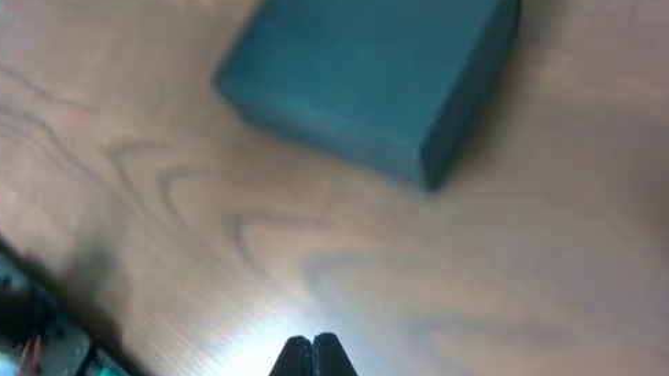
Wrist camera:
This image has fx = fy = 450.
Could you estimate how far the point at (142, 203) is from the camera?
(A) 1.837 metres (B) 0.934 metres (C) 0.475 metres (D) 0.241 metres

(C) 0.475 metres

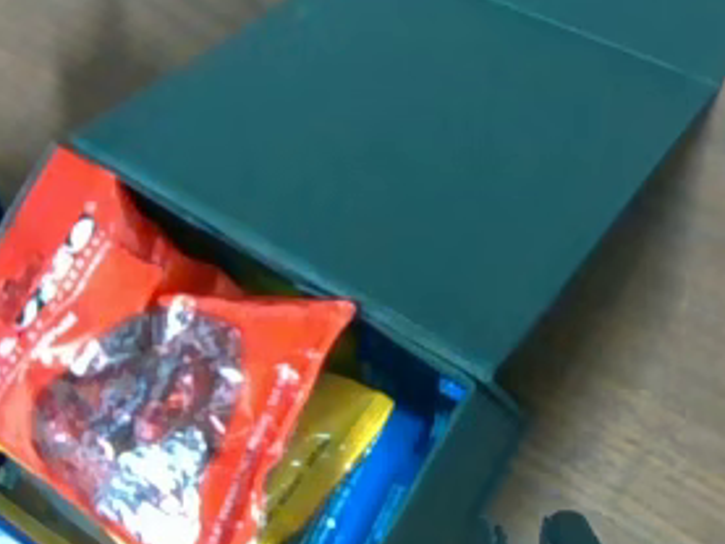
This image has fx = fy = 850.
Could you estimate how far the point at (527, 181) is from the camera?
(A) 0.085 metres (B) 0.323 metres (C) 0.165 metres

(B) 0.323 metres

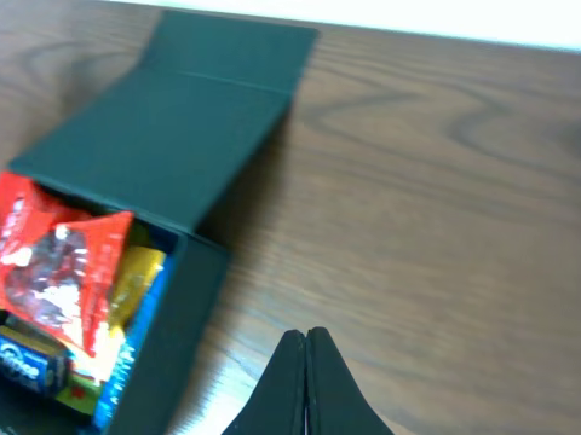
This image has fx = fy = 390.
Could you estimate how far the point at (377, 256) is from the camera?
(A) 0.184 metres (B) 0.328 metres (C) 0.584 metres

(B) 0.328 metres

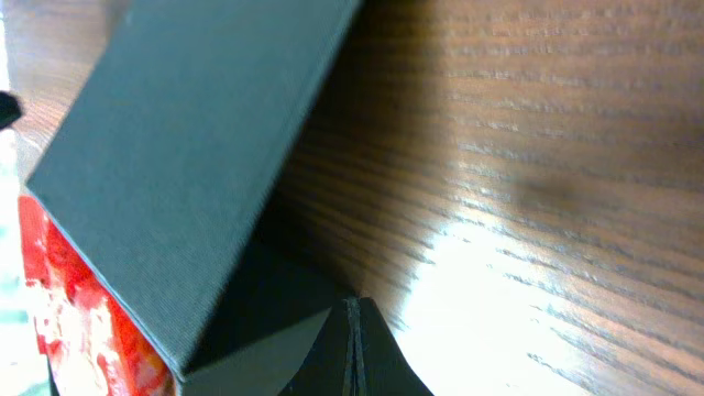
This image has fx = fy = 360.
Could you estimate how far the point at (444, 77) is from the camera?
(A) 0.442 metres (B) 0.232 metres (C) 0.122 metres

(C) 0.122 metres

